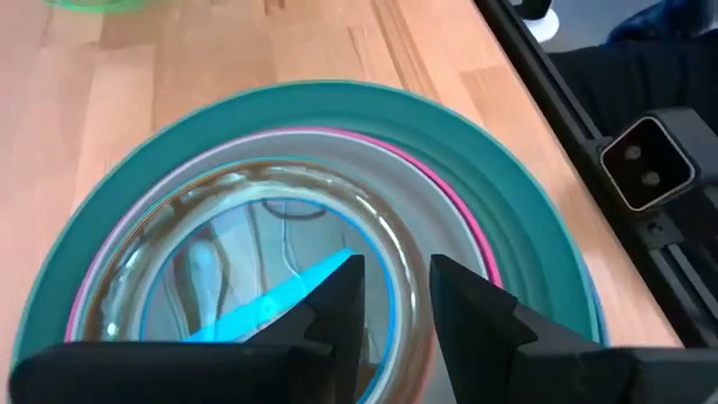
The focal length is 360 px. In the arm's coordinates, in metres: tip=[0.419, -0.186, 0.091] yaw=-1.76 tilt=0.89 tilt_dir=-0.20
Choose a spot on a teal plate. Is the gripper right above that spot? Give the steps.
Teal plate: at (373, 110)
Spot straight below the gripper: (381, 327)
Gap right in the picture ≈ -0.002 m
Gap up in the picture ≈ 0.127 m
Picture right, in the arm's axes = (cos(yaw), sin(yaw)) = (cos(-1.76), sin(-1.76)) = (-0.188, -0.982)
Picture up, in the arm's axes = (-sin(yaw), cos(yaw)) = (0.982, -0.188)
Move = gap right * picture right + gap up * picture up = -0.002 * (-0.188, -0.982) + 0.127 * (0.982, -0.188) = (0.125, -0.022) m
Goal = tip + move = (0.419, -0.186) + (0.125, -0.022) = (0.544, -0.208) m
Distance to move = sqrt(0.125^2 + (-0.022)^2) = 0.127 m
Lined up (within 0.02 m)? 0.127 >= 0.02, so no
